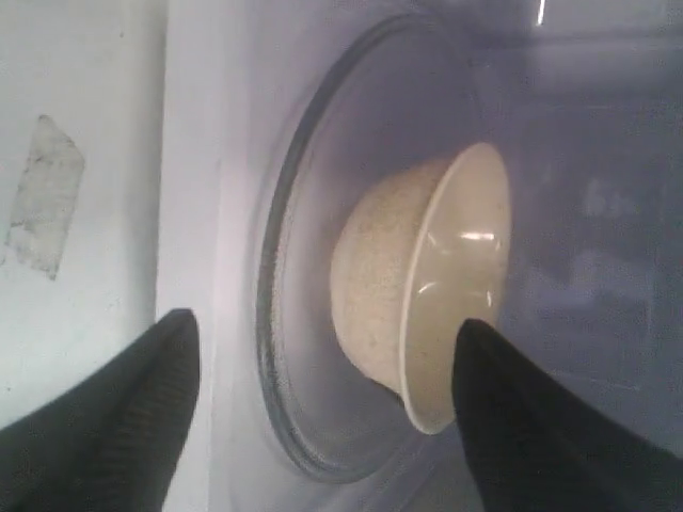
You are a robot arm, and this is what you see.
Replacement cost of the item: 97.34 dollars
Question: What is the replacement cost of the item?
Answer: The replacement cost is 97.34 dollars.

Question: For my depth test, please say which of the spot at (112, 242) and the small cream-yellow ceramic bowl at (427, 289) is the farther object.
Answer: the small cream-yellow ceramic bowl at (427, 289)

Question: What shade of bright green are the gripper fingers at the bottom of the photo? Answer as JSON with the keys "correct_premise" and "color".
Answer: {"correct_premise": false, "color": "black"}

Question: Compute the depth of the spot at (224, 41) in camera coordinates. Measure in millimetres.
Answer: about 170mm

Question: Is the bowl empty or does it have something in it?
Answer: The bowl looks empty.

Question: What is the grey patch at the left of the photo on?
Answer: On a white surface

